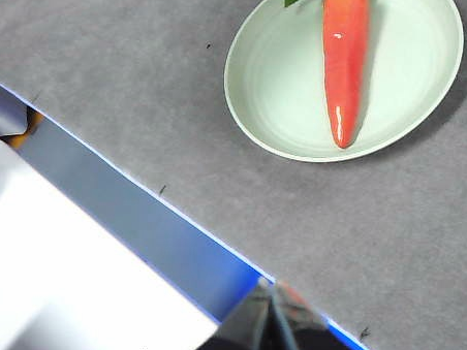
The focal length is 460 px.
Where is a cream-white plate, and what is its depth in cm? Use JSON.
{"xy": [274, 70], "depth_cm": 43.2}
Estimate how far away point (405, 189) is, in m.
0.35
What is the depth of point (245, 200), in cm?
39.3
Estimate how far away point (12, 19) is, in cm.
59.0
